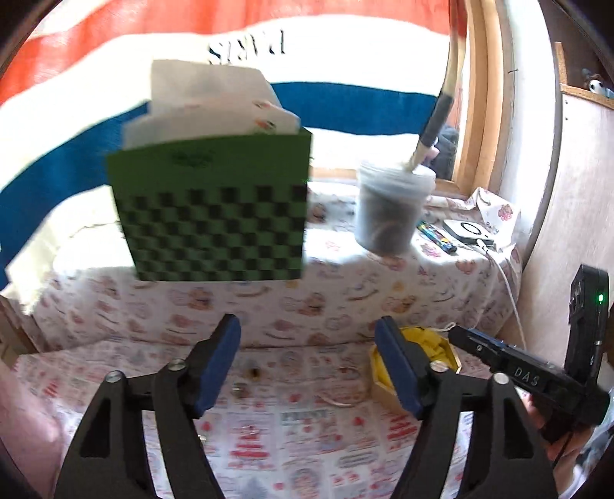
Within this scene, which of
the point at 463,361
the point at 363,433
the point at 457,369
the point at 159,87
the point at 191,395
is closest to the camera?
the point at 191,395

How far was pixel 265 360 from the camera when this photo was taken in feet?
0.953

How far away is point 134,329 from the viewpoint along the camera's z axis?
26.3cm

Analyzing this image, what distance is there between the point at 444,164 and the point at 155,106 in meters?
0.496

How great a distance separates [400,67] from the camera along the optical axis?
0.160 metres

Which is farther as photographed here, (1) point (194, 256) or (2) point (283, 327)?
(2) point (283, 327)

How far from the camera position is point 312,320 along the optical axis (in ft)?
0.940

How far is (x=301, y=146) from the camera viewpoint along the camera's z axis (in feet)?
0.500

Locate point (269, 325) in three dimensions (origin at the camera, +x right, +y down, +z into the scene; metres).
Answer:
(-0.046, 0.087, 0.285)

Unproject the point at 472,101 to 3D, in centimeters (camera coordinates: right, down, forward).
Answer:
(31.6, -29.2, 28.8)

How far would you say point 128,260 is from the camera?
0.220 metres

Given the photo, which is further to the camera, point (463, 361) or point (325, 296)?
point (463, 361)

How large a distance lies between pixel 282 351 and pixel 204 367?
0.248 m

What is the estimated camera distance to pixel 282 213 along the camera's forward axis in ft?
0.592

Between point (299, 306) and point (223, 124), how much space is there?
0.678 ft

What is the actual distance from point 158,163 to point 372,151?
0.223 metres

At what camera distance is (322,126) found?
0.238m

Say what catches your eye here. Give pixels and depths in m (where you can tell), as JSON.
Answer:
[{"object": "larger pale bangle", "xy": [341, 399]}, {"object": "small silver ring", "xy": [238, 388]}, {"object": "small dark-and-gold stud", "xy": [253, 371], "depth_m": 0.274}, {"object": "thin ring-shaped hoop", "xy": [347, 370]}]
